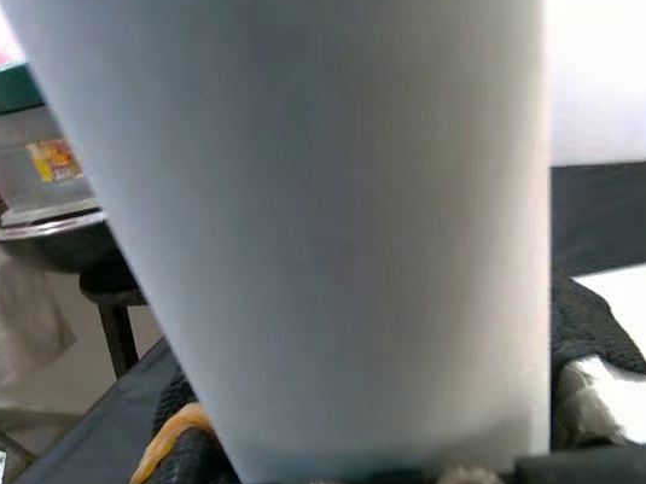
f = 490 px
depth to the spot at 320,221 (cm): 5.0
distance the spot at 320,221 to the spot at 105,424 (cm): 40.8
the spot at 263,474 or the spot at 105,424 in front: spot at 263,474
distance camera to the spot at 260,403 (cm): 6.6
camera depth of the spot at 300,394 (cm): 6.3
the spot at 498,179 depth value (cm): 5.4
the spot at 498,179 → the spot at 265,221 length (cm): 2.6
